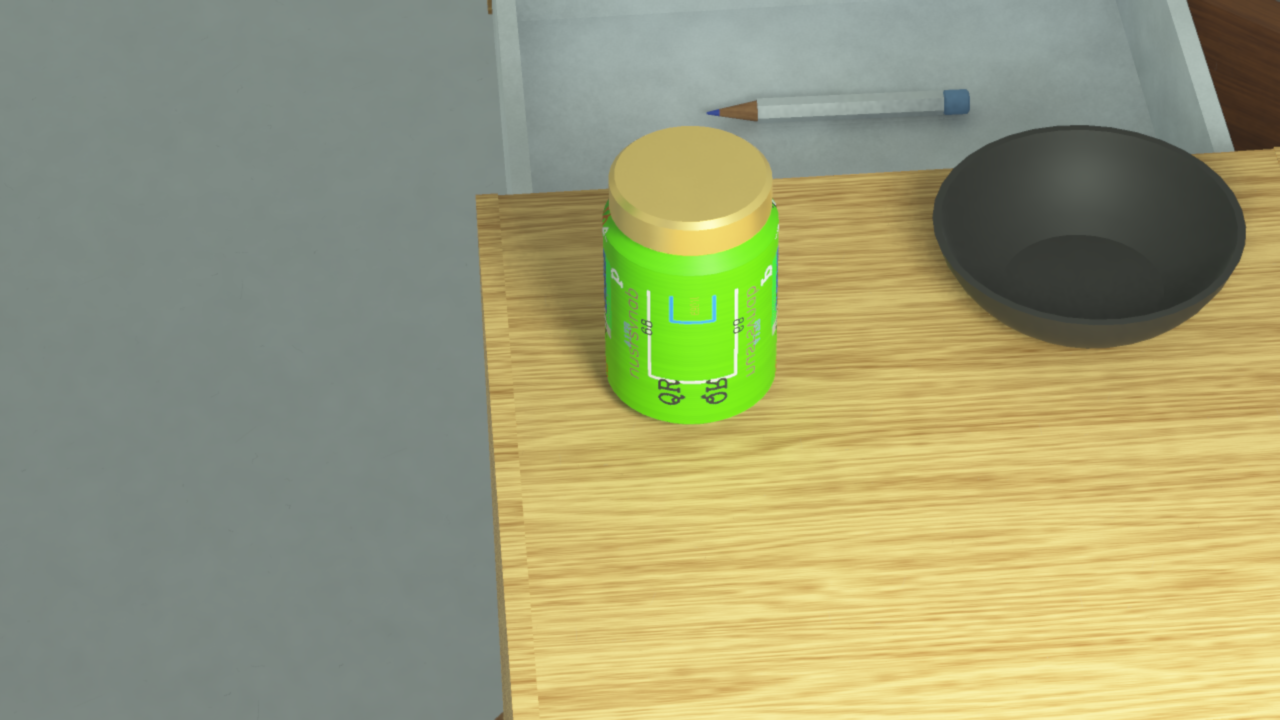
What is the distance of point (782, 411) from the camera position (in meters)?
1.294

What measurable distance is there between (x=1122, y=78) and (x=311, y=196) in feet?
6.304

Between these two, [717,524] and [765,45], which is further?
[765,45]

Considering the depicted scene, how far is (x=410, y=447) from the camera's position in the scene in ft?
10.431

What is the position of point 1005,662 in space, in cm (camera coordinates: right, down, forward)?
(12.0, 10.0, 120.2)

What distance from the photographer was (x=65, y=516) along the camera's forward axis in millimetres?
3120

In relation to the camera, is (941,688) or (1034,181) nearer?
(941,688)

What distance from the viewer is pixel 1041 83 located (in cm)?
158.5

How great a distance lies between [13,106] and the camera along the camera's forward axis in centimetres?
354.4

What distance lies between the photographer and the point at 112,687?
9.750ft

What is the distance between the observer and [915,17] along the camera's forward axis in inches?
63.85

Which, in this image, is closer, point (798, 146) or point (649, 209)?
point (649, 209)

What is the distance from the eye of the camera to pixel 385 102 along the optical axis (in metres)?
3.542

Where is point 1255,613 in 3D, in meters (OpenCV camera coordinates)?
(0.205, 0.085, 1.218)

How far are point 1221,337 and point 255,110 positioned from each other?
2302 millimetres

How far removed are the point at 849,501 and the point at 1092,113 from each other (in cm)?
36.7

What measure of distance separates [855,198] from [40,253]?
209.7 centimetres

